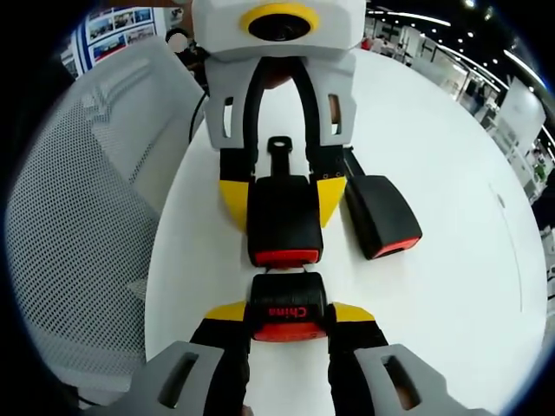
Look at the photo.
The surface at (325, 78) has a depth from the camera of 89 mm.
Looking through the camera, the surface at (312, 150) is about 120 mm away.
From the camera, the surface at (190, 265) is more distant than the surface at (284, 78) by 29 mm.
Between the surface at (205, 279) and the surface at (327, 334), the lens is nearest to the surface at (327, 334).
The camera is separated from the surface at (310, 295) by 106 mm.
The direct distance between the surface at (190, 265) and the surface at (327, 334) works out to 120 mm.
The straight-line distance between the surface at (205, 279) and the surface at (284, 78) is 170 mm.
